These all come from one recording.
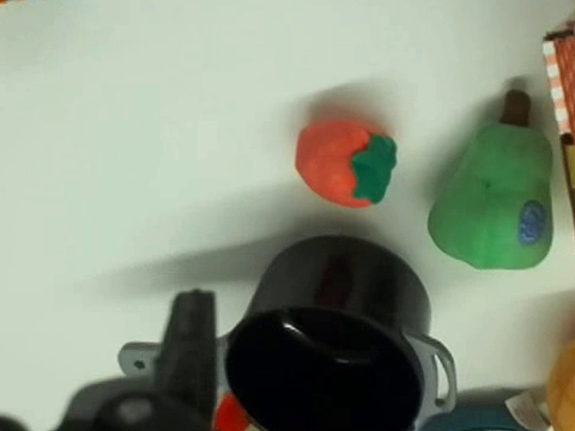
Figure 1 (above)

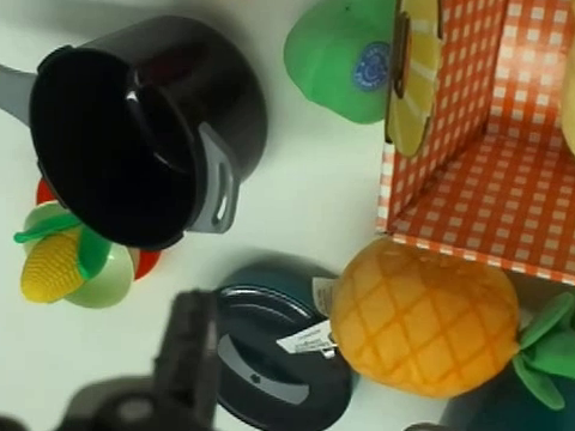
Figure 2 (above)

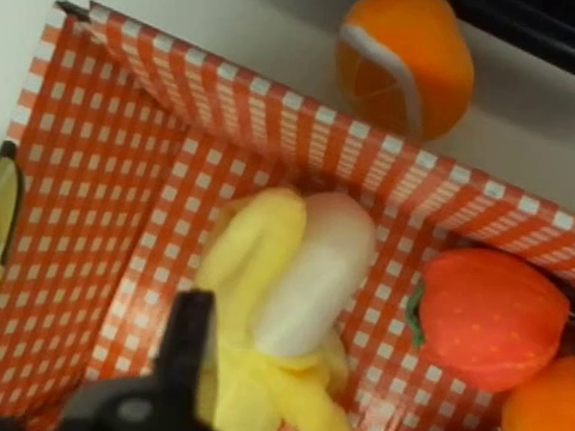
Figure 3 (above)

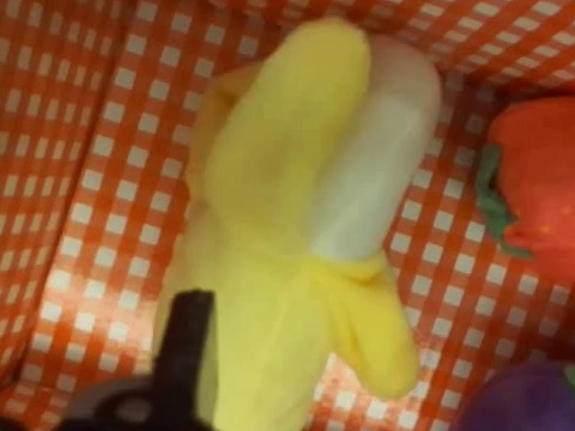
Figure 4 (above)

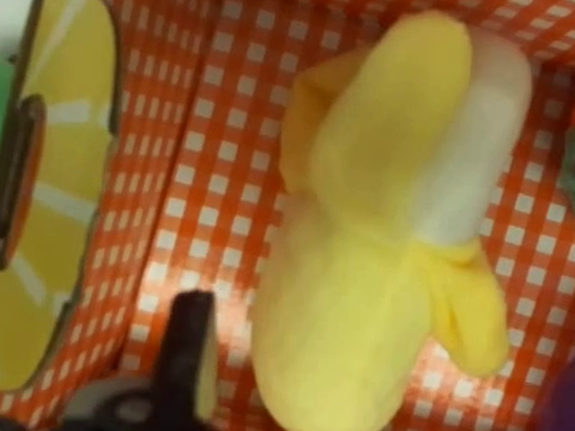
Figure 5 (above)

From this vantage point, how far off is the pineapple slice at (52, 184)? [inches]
6.4 inches

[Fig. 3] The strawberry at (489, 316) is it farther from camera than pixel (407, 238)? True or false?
False

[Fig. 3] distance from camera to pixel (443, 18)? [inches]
11.9 inches

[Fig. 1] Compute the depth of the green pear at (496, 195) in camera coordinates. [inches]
18.4 inches

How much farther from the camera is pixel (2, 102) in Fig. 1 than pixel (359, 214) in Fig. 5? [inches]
13.0 inches

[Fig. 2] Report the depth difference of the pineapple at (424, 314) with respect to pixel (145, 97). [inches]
-3.7 inches

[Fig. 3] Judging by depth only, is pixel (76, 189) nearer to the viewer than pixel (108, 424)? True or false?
False

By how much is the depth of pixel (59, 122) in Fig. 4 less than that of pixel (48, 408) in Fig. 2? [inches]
19.5 inches

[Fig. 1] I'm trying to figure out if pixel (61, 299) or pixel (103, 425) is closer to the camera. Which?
Pixel (103, 425)

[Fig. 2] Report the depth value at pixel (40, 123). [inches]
19.4 inches

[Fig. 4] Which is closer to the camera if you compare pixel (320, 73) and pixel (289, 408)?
Pixel (320, 73)

